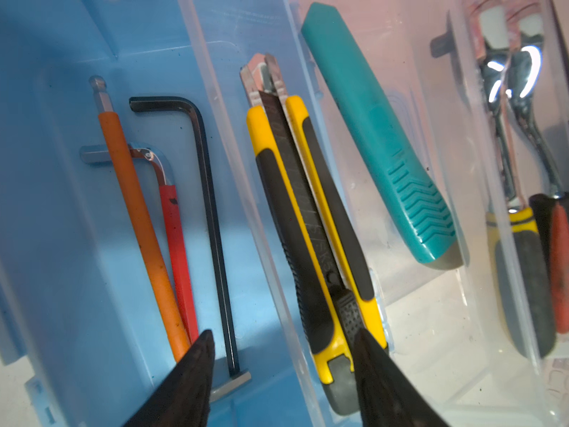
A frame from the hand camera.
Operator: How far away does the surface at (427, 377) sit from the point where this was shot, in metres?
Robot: 0.247
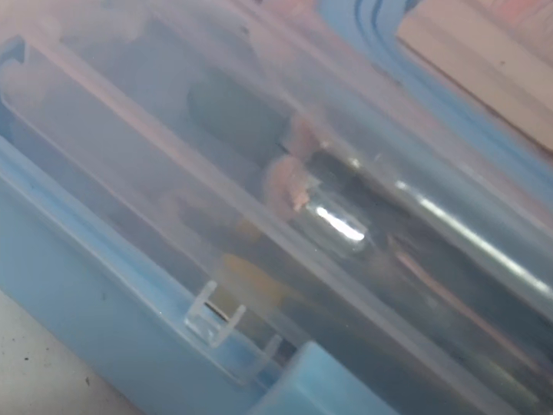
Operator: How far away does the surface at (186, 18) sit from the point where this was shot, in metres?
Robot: 0.100
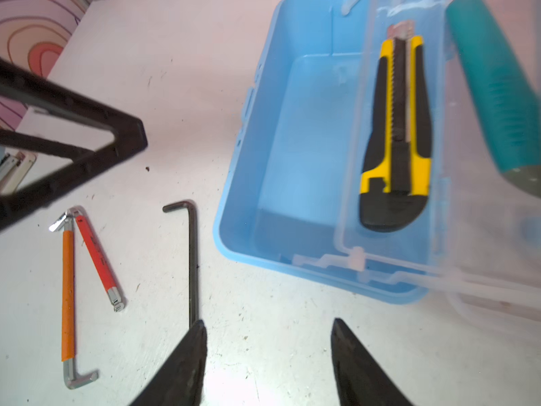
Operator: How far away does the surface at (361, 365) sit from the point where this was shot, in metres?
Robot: 0.069
